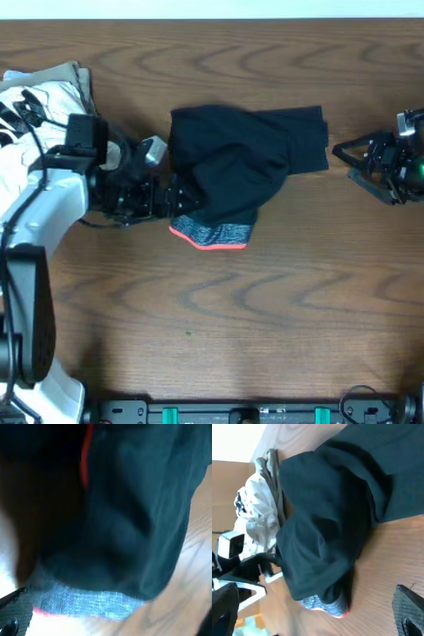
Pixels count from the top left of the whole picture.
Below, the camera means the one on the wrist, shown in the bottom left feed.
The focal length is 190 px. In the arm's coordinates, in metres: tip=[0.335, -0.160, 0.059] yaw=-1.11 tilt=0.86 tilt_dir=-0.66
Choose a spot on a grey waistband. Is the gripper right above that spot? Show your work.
Grey waistband: pixel (90, 601)
Where the gripper would land: (99, 589)
Gap right in the image: about 0.004 m
Gap up in the image: about -0.013 m
Image right, in the arm's axes = (cos(yaw), sin(yaw)) = (cos(-1.11), sin(-1.11)) = (0.445, -0.896)
Image up, in the arm's axes = (-sin(yaw), cos(yaw)) = (0.896, 0.445)
Move = gap right * image right + gap up * image up = 0.004 * (0.445, -0.896) + (-0.013) * (0.896, 0.445) = (-0.010, -0.009) m
Goal = tip + move = (0.335, -0.160) + (-0.010, -0.009) = (0.325, -0.169) m
Length of the move = sqrt((-0.010)^2 + (-0.009)^2) = 0.013 m
Lined up (within 0.02 m)? 0.013 < 0.02, so yes
